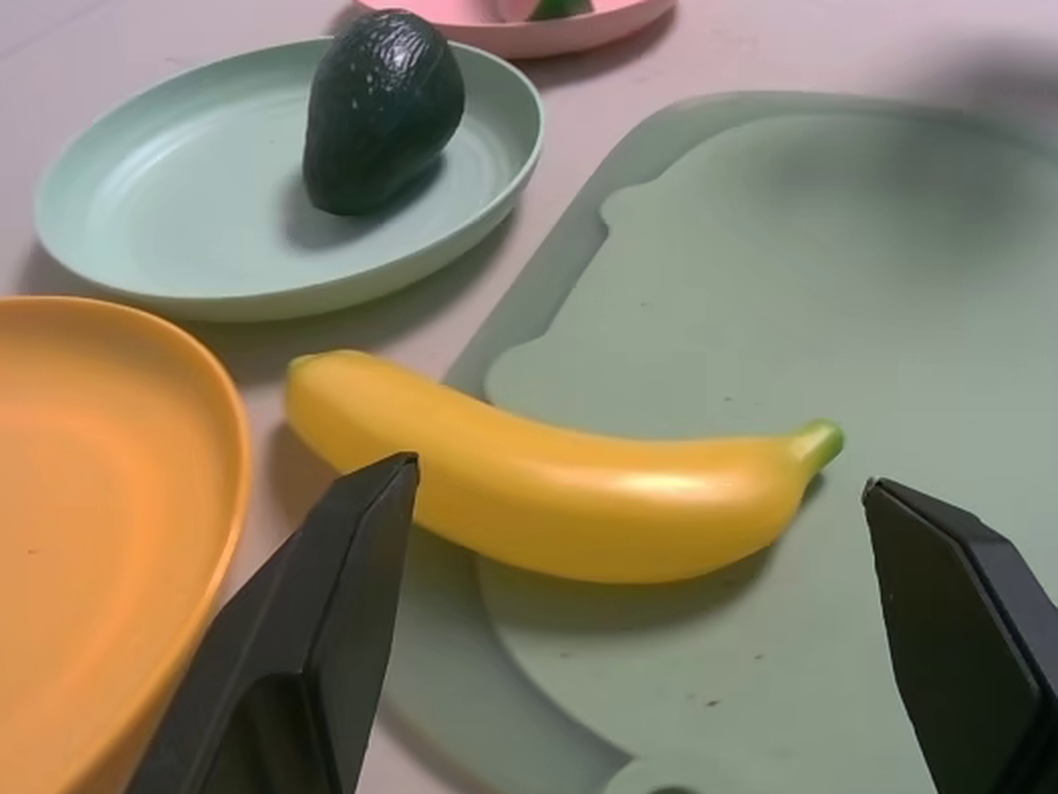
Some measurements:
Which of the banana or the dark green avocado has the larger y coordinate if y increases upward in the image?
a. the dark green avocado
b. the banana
a. the dark green avocado
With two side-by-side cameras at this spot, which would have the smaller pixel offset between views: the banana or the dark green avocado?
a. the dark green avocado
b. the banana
a. the dark green avocado
